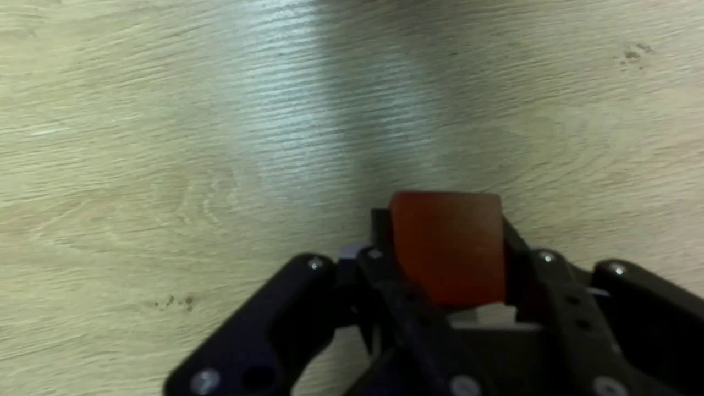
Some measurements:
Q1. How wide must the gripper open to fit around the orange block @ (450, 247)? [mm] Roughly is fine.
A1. ~39 millimetres

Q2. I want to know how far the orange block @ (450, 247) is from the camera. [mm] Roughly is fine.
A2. ~139 millimetres

